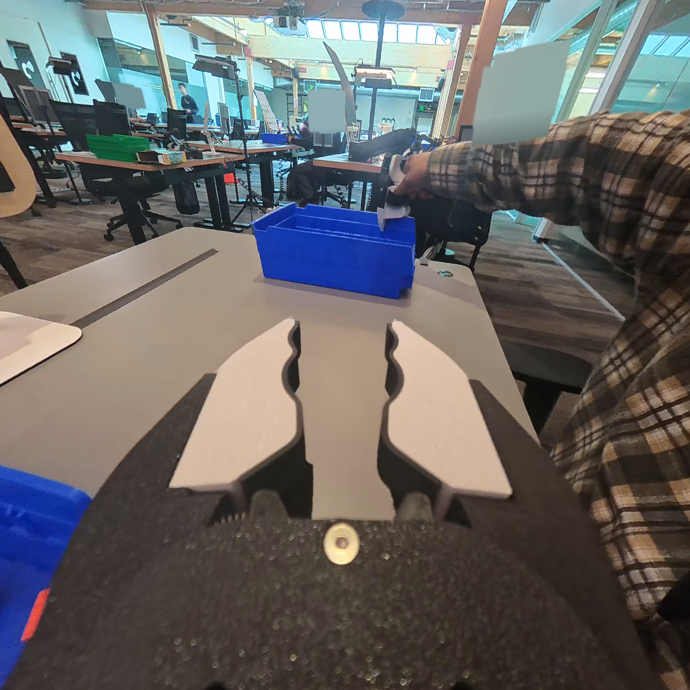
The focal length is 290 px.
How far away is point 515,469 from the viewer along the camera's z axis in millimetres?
66

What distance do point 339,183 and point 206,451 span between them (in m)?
2.018

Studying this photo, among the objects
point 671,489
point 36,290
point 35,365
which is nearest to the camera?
point 671,489

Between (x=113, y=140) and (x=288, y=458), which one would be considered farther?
(x=113, y=140)

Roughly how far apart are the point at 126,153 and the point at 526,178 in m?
2.449

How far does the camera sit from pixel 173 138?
8.634 feet

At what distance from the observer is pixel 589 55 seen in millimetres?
3291

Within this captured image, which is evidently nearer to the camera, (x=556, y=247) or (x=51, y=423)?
(x=51, y=423)

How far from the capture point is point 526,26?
4903 mm

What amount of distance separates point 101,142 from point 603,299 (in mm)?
3873

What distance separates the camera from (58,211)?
3243mm

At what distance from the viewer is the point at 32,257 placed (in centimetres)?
226.8

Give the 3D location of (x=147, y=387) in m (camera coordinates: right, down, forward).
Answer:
(-0.217, 0.047, 0.318)

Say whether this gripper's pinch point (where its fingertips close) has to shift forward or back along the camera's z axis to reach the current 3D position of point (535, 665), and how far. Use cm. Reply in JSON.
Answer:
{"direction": "back", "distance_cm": 10.5}

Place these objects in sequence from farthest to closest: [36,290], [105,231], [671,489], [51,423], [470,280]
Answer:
[105,231] > [470,280] > [36,290] > [51,423] > [671,489]

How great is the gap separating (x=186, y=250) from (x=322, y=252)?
13.84 inches

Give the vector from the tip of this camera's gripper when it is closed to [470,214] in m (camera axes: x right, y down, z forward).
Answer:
(0.848, -0.869, 1.810)

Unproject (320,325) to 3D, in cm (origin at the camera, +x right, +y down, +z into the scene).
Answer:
(-3.9, -3.1, 44.8)

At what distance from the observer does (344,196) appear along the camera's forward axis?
4567 mm

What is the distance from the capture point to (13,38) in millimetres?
4295

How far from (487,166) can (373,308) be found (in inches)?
11.07

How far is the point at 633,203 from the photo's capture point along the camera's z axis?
31.3 cm

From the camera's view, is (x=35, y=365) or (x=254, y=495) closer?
(x=254, y=495)

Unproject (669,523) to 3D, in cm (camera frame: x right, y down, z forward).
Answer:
(23.6, 12.9, 21.0)

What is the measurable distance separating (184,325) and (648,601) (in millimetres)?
536

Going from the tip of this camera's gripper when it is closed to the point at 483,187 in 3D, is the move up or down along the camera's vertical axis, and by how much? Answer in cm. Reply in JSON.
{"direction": "up", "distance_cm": 24.9}

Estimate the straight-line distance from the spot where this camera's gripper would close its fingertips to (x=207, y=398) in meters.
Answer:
0.076
